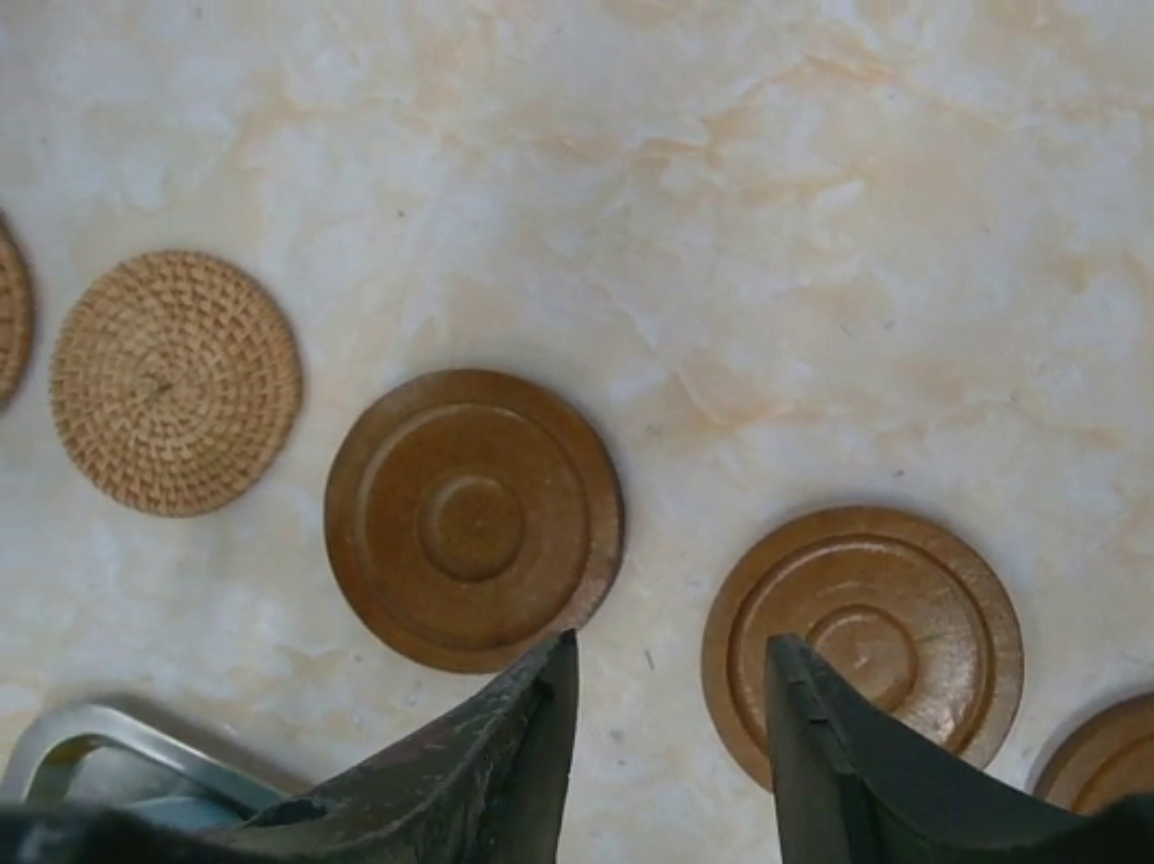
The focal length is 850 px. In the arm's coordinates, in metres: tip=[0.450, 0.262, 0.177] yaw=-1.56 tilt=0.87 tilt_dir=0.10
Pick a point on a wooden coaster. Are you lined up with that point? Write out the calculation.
Wooden coaster: at (472, 487)
Where the gripper would land if it went straight down: (717, 577)
Offset right in the image ≈ -0.089 m
Offset up in the image ≈ 0.032 m
Image right, in the arm's axes = (cos(yaw), sin(yaw)) = (cos(-1.56), sin(-1.56)) = (0.011, -1.000)
Image up, in the arm's axes = (-sin(yaw), cos(yaw)) = (1.000, 0.011)
Move = offset right × image right + offset up × image up = -0.089 × (0.011, -1.000) + 0.032 × (1.000, 0.011) = (0.031, 0.089) m
New position = tip + move = (0.450, 0.262) + (0.031, 0.089) = (0.481, 0.351) m
Distance to move = √(0.031² + 0.089²) = 0.094 m
Lined up (within 0.02 m)? 0.094 ≥ 0.02, so no
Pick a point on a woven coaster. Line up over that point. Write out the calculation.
Woven coaster: at (176, 389)
Where the gripper would land if it went straight down: (717, 577)
Offset right in the image ≈ -0.203 m
Offset up in the image ≈ 0.067 m
Image right, in the arm's axes = (cos(yaw), sin(yaw)) = (cos(-1.56), sin(-1.56)) = (0.011, -1.000)
Image up, in the arm's axes = (-sin(yaw), cos(yaw)) = (1.000, 0.011)
Move = offset right × image right + offset up × image up = -0.203 × (0.011, -1.000) + 0.067 × (1.000, 0.011) = (0.065, 0.204) m
New position = tip + move = (0.450, 0.262) + (0.065, 0.204) = (0.515, 0.466) m
Distance to move = √(0.065² + 0.204²) = 0.214 m
Lined up to begin with (within 0.02 m)? 0.214 ≥ 0.02, so no
